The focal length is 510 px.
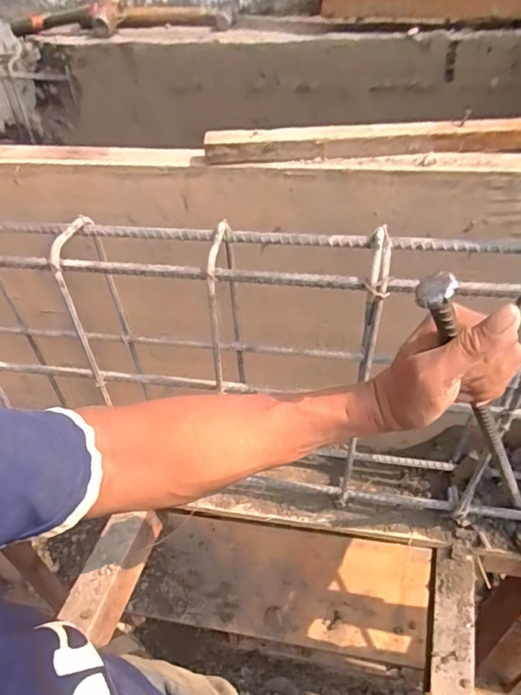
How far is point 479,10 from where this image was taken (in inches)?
39.70

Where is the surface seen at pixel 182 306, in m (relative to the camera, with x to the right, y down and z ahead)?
(-0.111, -0.037, 0.771)

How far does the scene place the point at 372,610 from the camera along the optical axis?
1553 millimetres

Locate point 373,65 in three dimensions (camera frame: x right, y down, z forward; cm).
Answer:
(20.2, -45.6, 106.7)

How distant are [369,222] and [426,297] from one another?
1.039 ft

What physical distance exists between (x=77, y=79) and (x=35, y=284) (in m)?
0.658

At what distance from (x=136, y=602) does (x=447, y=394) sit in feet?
5.699

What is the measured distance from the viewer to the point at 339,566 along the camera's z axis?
1.687 metres

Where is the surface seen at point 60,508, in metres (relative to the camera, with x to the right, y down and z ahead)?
(-0.135, 0.114, 0.327)

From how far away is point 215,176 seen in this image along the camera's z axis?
2.061ft

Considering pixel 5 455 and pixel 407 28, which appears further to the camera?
pixel 407 28

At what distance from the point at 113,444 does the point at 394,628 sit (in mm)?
1523

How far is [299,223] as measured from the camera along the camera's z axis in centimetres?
62.4

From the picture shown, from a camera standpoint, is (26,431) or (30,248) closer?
(26,431)

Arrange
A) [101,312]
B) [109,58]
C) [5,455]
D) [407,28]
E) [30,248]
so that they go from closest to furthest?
[5,455] → [30,248] → [101,312] → [407,28] → [109,58]

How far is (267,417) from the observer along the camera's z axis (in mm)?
382

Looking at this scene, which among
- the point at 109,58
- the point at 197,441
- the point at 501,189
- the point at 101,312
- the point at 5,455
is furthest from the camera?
the point at 109,58

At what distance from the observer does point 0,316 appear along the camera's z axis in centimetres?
78.3

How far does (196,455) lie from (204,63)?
94.5cm

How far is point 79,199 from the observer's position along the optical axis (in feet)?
2.267

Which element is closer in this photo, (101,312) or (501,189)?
(501,189)

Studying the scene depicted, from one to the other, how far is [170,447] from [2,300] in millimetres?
498

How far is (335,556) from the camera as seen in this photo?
1711mm
